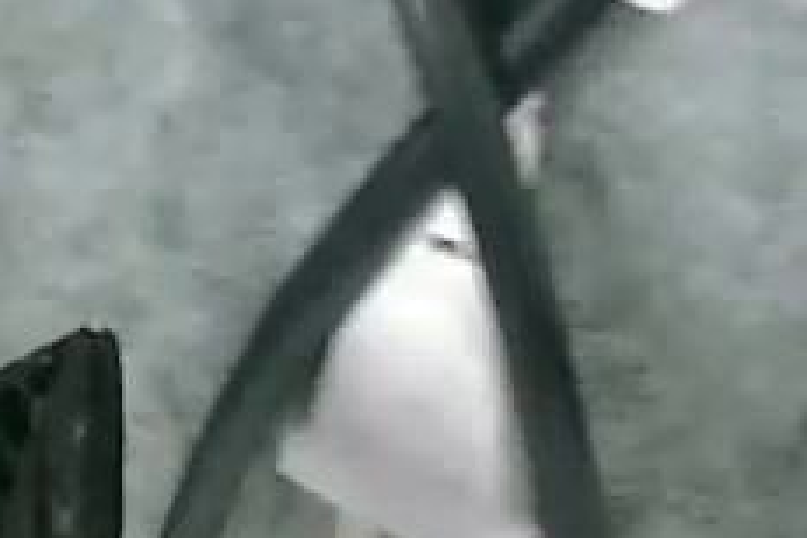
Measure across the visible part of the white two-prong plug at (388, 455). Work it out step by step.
Real size ≈ 2.2 cm
Edge pixels: (289, 475), (515, 430)
Size in the image = √((515 − 289)² + (475 − 430)²) = 230 px
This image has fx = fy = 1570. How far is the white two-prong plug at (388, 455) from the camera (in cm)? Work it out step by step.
Depth = focal length × real size ÷ size in the image = 1570 × 2.2 ÷ 230 = 15.0 cm
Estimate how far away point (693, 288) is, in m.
0.139
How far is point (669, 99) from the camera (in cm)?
13.1
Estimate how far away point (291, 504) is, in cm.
15.3
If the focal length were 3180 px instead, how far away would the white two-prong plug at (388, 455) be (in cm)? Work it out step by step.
Depth = focal length × real size ÷ size in the image = 3180 × 2.2 ÷ 230 = 30.4 cm
